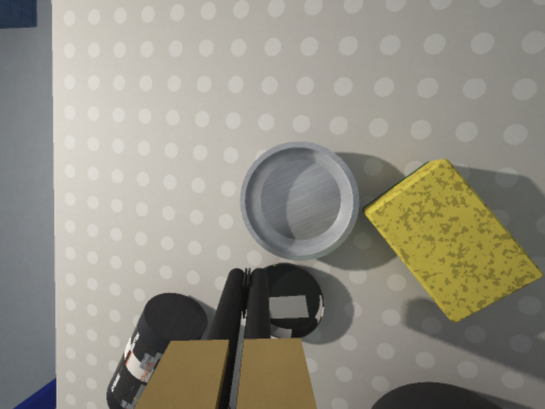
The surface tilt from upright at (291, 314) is 90°.
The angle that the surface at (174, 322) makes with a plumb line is 0°.
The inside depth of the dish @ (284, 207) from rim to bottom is 2 centimetres.
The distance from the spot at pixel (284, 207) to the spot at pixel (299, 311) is 10 centimetres.
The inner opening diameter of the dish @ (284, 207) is 9 centimetres.
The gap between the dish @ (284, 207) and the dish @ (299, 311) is 1 centimetre.
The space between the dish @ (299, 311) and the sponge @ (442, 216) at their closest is 7 centimetres.
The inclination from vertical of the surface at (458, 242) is 90°.
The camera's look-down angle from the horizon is 76°.
